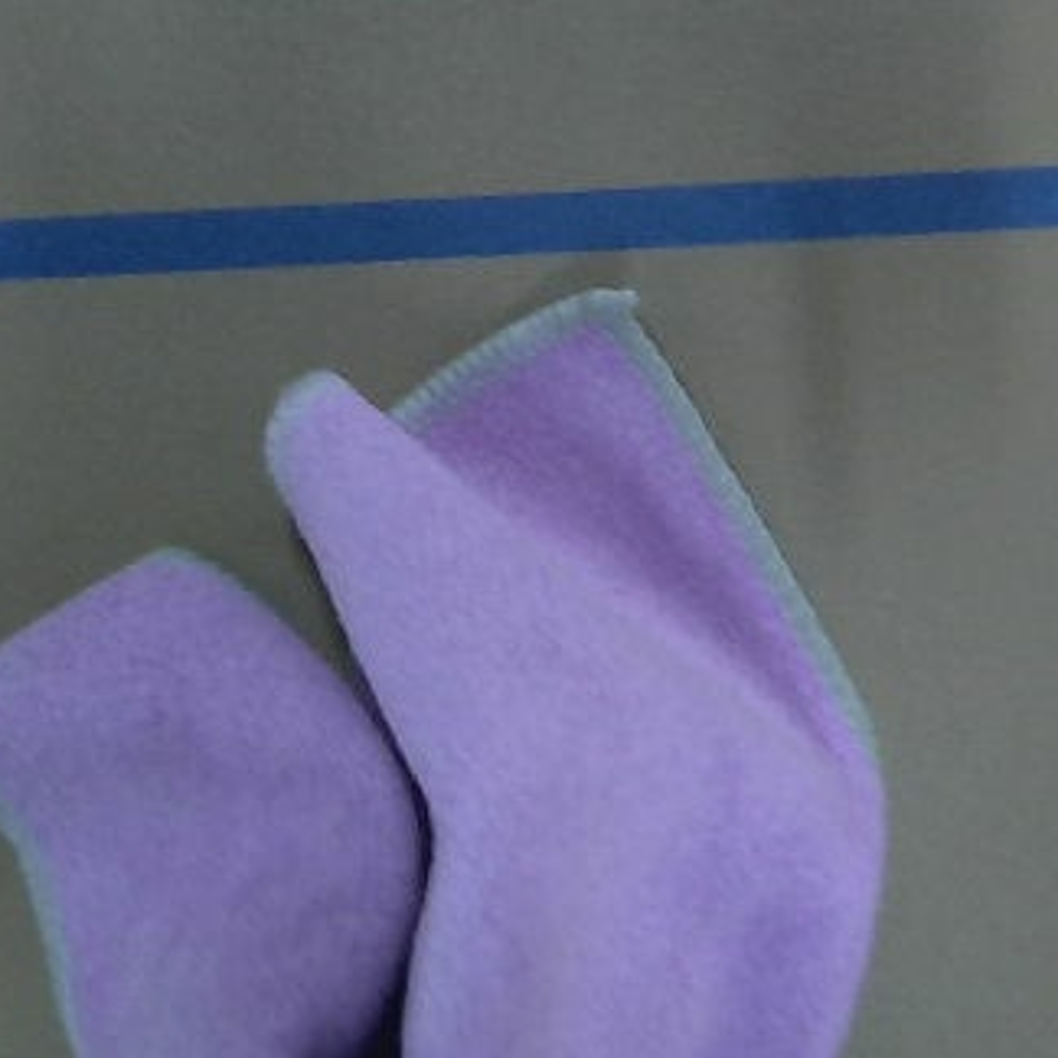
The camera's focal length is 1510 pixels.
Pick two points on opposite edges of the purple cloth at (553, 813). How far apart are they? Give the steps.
Actual size ~ 14.7 cm
Opposite edges: (69, 1024), (848, 685)
Size in the image = sqrt((848 - 69)**2 + (1024 - 685)**2) = 850 px
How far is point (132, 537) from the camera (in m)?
0.26
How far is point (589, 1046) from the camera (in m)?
0.21
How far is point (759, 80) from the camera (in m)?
0.25
